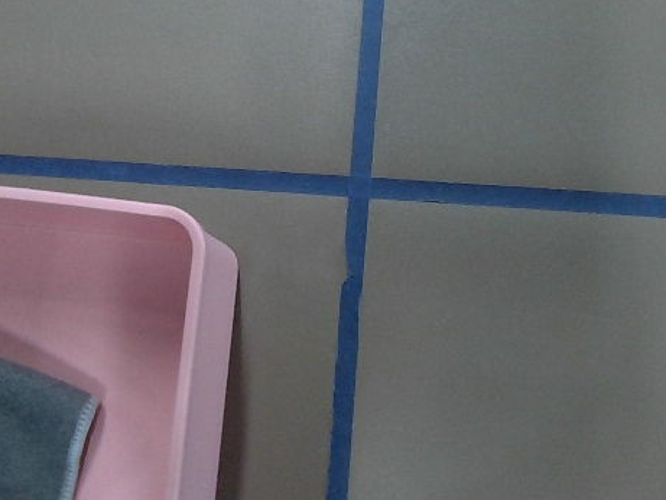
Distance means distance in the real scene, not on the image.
Question: Work out how far pixel (413, 83) is from pixel (325, 276). Answer in a sentence.
Answer: I'd say 10.4 centimeters.

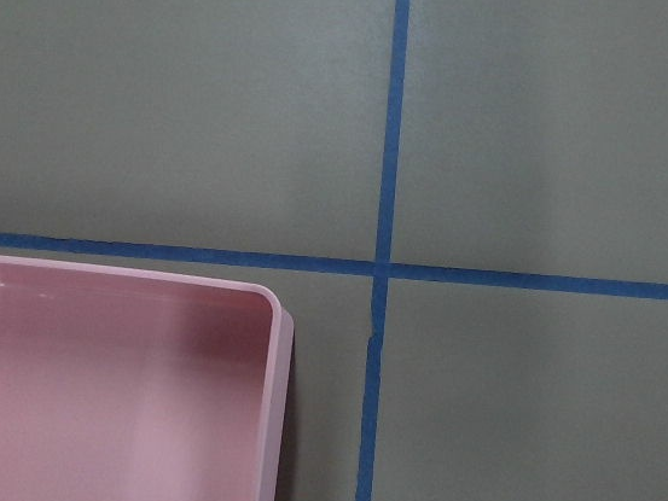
Question: Work out how far pixel (143, 326) is from pixel (522, 350). Answer in a sentence.
Answer: I'd say 25.7 centimeters.

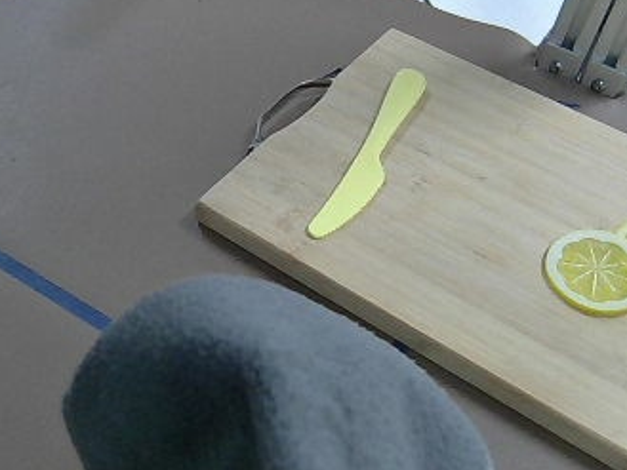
Question: Work out how far pixel (208, 139) is from pixel (471, 387). Answer in a sentence.
Answer: I'd say 23.4 centimeters.

